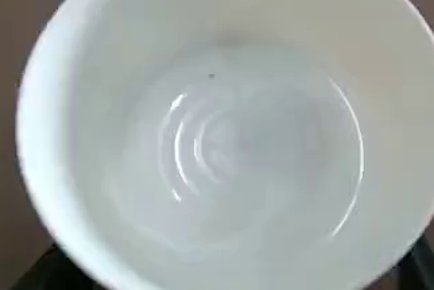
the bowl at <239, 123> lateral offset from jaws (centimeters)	left: 0.5
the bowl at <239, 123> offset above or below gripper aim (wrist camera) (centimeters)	up: 2.8
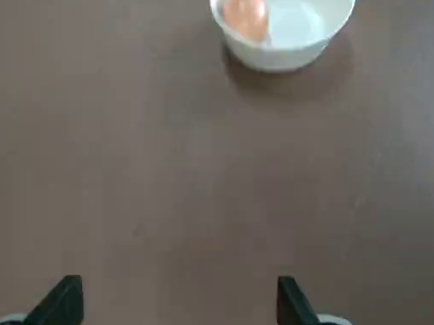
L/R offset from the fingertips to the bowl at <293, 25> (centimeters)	right: 9.7
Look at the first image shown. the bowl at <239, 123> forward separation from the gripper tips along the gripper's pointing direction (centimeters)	3.4
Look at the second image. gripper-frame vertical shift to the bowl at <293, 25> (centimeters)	up: 17.4
